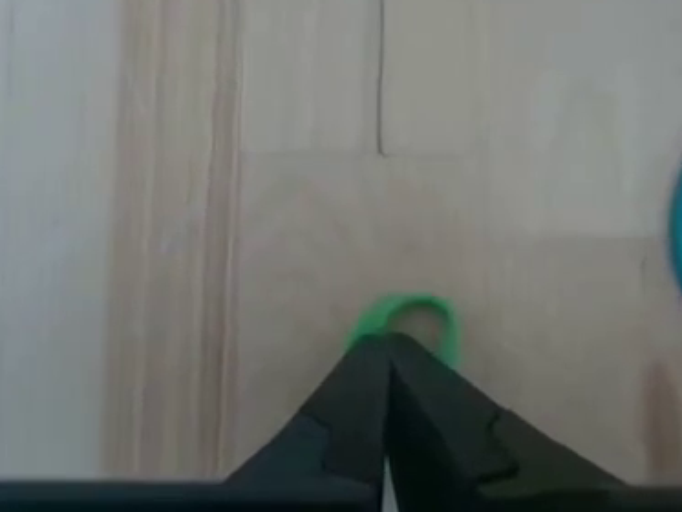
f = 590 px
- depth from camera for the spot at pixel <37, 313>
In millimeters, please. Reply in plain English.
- I'd say 106 millimeters.
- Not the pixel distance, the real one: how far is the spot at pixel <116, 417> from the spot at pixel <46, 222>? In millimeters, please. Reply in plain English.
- ~38 millimeters
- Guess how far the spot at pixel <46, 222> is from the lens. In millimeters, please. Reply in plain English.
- 108 millimeters.
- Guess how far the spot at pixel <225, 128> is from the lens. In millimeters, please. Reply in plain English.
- Estimated at 108 millimeters.
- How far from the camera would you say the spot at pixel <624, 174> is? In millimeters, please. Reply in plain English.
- It's about 104 millimeters away.
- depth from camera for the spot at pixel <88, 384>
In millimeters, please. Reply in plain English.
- I'd estimate 105 millimeters.
